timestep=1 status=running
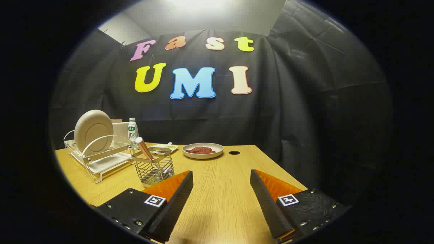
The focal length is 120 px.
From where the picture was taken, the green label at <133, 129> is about 540mm away.
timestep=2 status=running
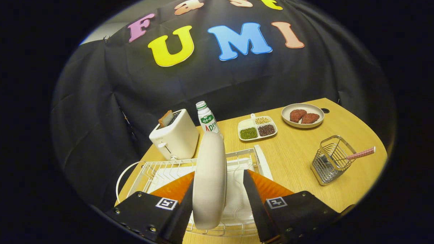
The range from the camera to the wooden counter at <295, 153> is 275mm.
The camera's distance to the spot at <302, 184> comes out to 177mm.
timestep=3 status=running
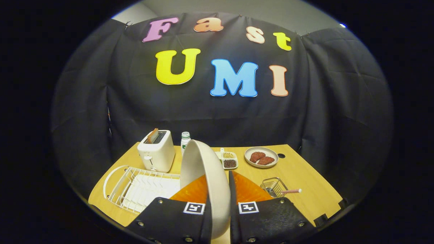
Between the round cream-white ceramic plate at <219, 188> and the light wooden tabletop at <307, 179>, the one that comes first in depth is the round cream-white ceramic plate.
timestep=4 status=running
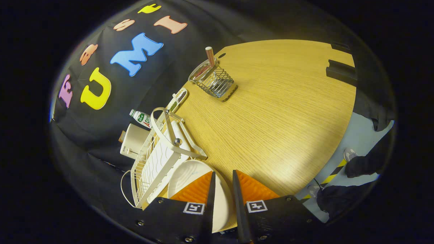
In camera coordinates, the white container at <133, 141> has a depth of 442mm.
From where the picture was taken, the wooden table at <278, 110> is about 176mm away.
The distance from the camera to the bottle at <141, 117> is 479mm.
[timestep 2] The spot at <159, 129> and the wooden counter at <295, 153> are 462mm apart.
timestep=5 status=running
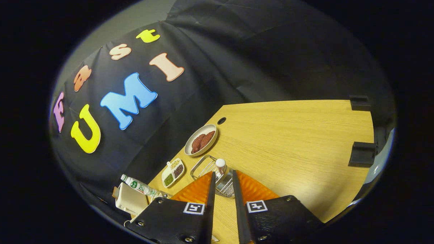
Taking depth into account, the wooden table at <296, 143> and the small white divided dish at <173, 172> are 479mm apart.
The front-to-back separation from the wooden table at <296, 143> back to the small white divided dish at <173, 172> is 225mm.
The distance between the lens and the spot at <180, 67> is 776mm.
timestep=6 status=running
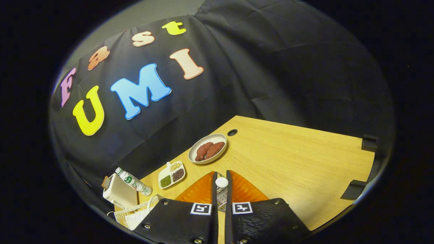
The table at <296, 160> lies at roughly 237mm from the camera.
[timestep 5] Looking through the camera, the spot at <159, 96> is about 710mm away.
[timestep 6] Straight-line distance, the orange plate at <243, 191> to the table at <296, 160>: 237mm.
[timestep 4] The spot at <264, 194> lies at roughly 79mm from the camera.
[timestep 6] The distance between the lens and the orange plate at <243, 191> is 88mm.
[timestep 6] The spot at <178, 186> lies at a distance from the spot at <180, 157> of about 234mm.
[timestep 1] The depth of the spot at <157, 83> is 849mm.
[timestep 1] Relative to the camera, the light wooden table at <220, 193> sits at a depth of 222mm.
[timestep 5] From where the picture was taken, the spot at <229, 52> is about 689mm away.
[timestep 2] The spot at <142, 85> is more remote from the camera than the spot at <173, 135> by 310mm.
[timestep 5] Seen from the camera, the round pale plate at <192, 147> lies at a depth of 522mm.
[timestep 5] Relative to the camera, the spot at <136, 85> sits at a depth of 631mm.
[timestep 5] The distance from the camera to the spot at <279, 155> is 229mm.
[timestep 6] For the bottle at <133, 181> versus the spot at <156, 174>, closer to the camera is the bottle at <133, 181>.
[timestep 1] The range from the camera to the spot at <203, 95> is 854mm.
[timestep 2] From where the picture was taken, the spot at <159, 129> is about 397mm away.
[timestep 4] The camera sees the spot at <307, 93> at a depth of 147mm.
